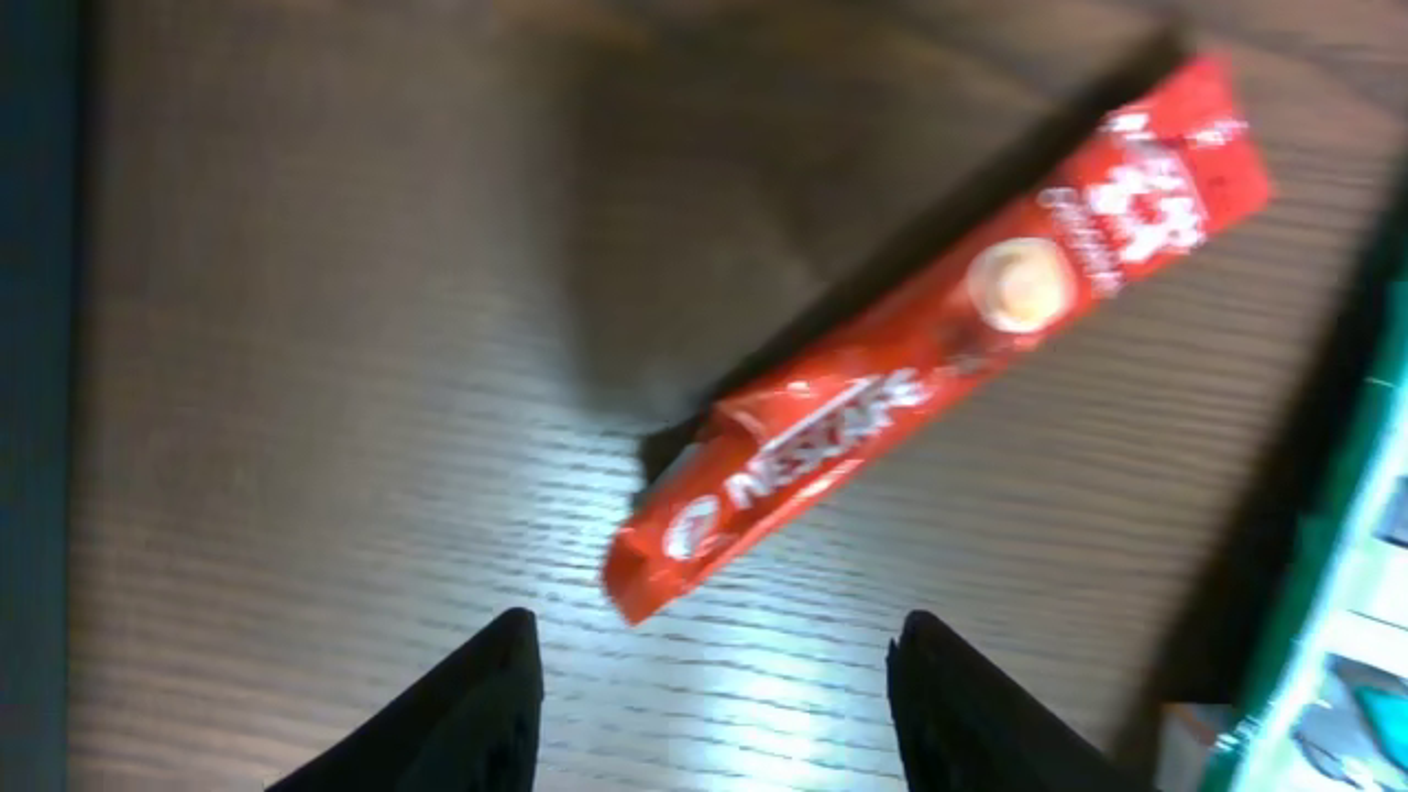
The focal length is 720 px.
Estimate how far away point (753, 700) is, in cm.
17.2
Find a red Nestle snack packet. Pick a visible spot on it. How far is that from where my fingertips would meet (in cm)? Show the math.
Where the fingertips would meet: at (701, 650), depth ~ 9.5 cm
Red Nestle snack packet: at (925, 361), depth ~ 13.8 cm
Ahead = object depth - fingertip depth = 13.8 - 9.5 = 4.3 cm
Right of the fingertips ~ 4.3 cm
Down from the fingertips ~ -4.1 cm
Distance = sqrt(ahead**2 + right**2 + down**2) = sqrt(4.3**2 + 4.3**2 + (-4.1)**2) = 7.3 cm
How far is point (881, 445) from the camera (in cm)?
14.4
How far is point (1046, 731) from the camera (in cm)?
6.3
